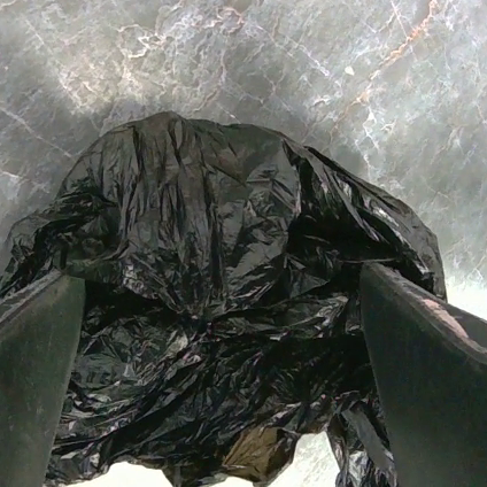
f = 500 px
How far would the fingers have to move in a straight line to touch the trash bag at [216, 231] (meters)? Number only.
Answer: 0.018
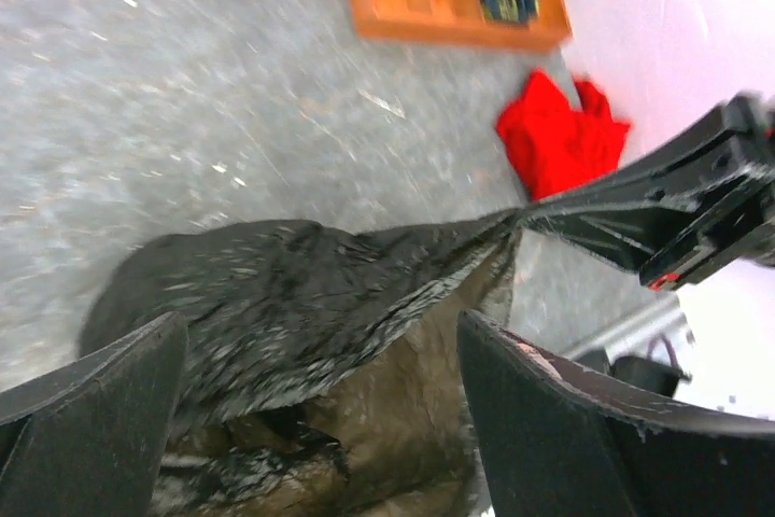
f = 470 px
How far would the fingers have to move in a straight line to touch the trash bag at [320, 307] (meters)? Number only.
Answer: 0.199
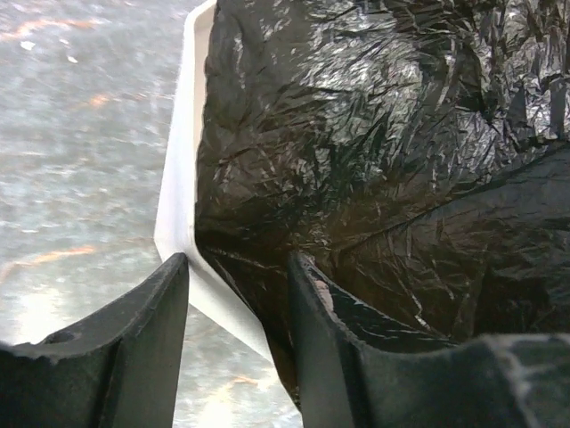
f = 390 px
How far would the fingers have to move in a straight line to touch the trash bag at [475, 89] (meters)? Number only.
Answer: 0.165
